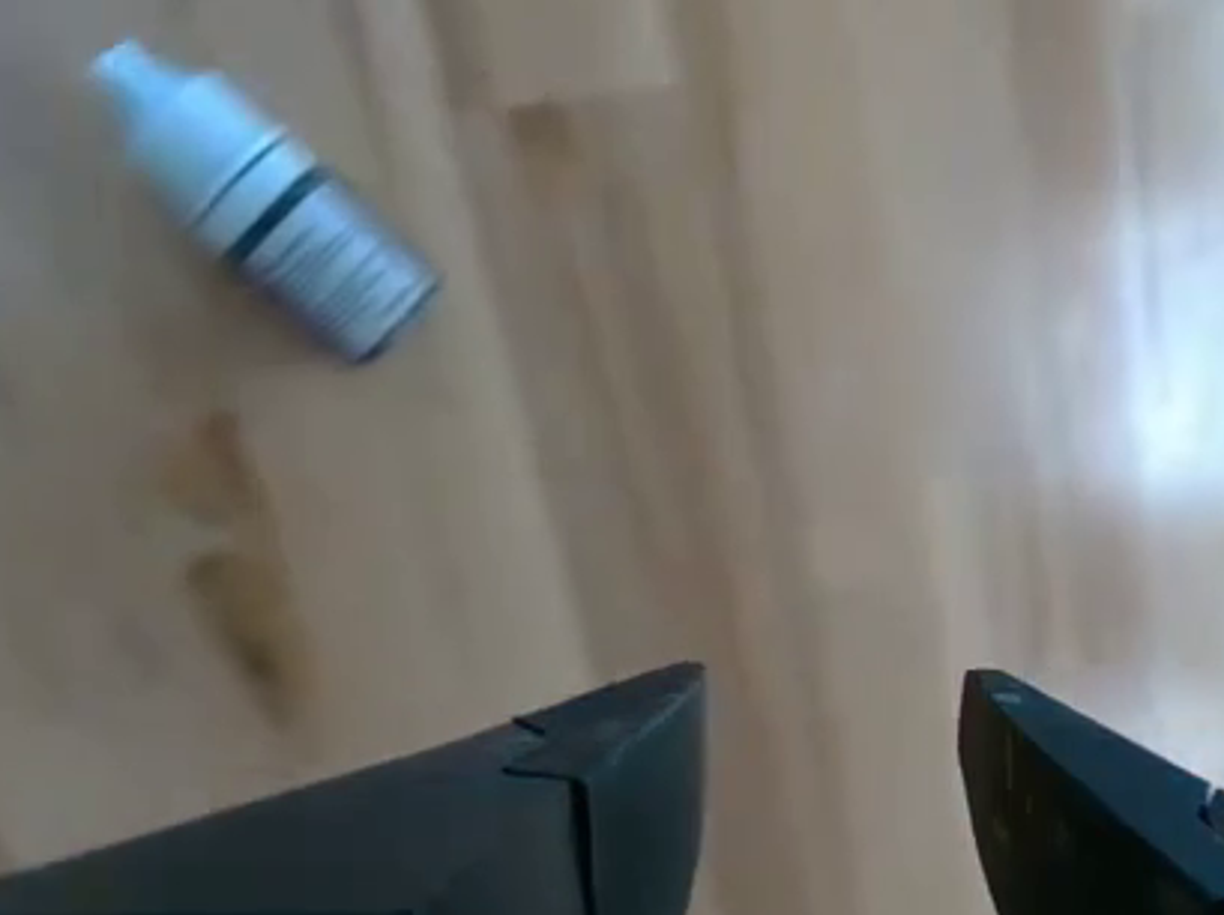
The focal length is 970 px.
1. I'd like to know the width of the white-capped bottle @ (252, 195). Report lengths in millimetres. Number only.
18
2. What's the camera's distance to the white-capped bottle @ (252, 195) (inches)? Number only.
5.1
